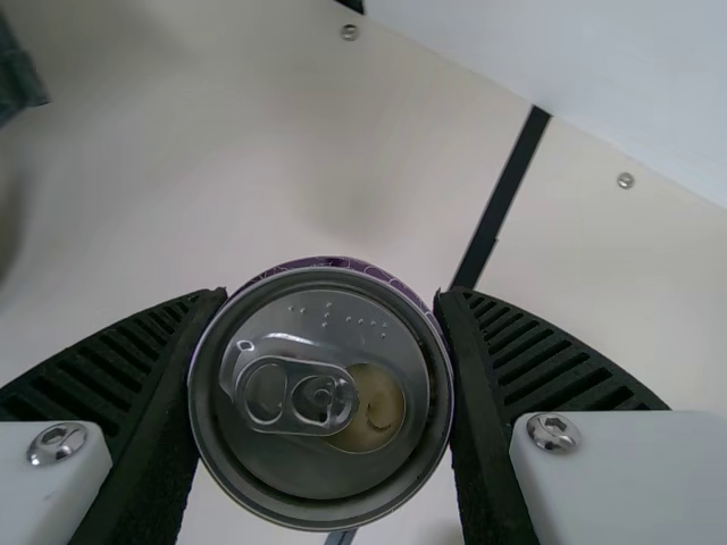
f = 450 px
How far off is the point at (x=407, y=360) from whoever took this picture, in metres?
0.092 m
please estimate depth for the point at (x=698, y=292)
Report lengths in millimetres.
364 mm
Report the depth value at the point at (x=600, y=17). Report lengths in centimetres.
25.8 cm
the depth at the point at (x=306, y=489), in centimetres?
9.0 cm
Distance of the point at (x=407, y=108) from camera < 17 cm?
no
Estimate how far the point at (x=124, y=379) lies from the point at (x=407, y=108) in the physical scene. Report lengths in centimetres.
31.8 cm
